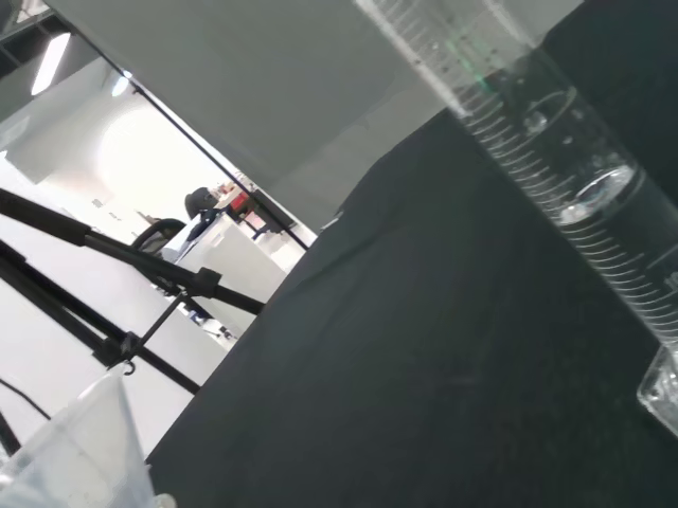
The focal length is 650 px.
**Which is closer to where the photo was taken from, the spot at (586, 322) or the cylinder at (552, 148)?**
the cylinder at (552, 148)

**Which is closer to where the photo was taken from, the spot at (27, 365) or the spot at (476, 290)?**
the spot at (476, 290)

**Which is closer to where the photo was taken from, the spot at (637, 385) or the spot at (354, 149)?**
the spot at (637, 385)

